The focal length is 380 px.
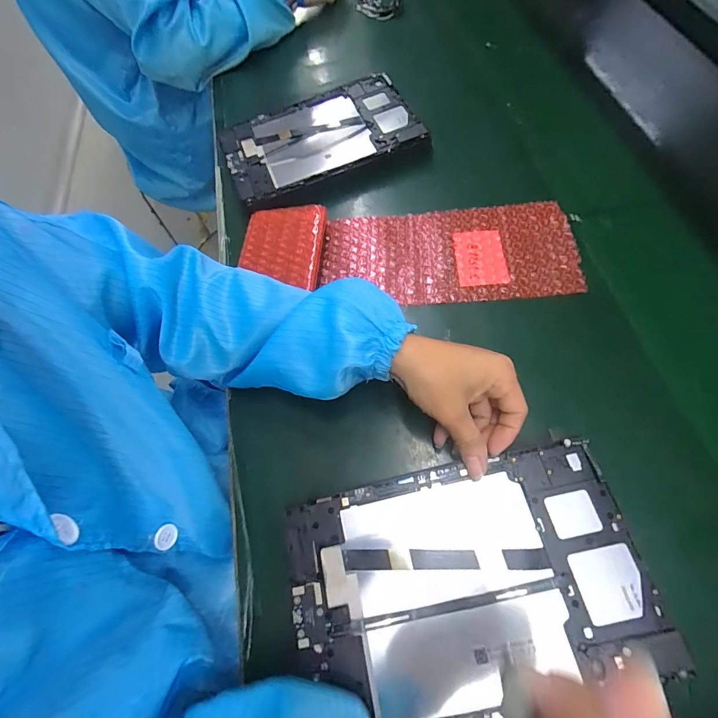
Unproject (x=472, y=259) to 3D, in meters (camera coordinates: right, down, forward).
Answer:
(0.117, -0.104, 0.397)

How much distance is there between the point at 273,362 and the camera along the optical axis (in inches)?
12.22

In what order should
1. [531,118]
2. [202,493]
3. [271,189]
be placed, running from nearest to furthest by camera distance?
[202,493] → [271,189] → [531,118]

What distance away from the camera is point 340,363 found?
27.9 centimetres

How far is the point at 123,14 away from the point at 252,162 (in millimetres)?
327

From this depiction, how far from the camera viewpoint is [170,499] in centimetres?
30.7

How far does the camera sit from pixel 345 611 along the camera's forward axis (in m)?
0.266

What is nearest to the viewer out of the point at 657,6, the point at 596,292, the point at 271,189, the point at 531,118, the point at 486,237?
the point at 596,292

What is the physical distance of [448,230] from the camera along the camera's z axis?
418 mm

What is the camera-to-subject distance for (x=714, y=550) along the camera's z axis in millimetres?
277

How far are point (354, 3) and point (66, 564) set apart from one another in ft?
2.783

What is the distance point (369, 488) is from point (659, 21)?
2.720 feet

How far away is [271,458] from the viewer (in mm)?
346

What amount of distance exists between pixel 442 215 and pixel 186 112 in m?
0.604

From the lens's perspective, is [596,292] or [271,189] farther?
[271,189]

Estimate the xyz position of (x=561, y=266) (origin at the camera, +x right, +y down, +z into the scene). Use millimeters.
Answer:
(202, -92, 382)

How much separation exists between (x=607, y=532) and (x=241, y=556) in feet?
0.904

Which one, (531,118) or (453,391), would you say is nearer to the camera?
(453,391)

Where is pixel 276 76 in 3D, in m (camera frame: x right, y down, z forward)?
(-0.126, -0.430, 0.584)

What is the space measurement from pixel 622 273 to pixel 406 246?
226 millimetres

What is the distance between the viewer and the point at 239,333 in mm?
317

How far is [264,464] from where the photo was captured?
344 millimetres
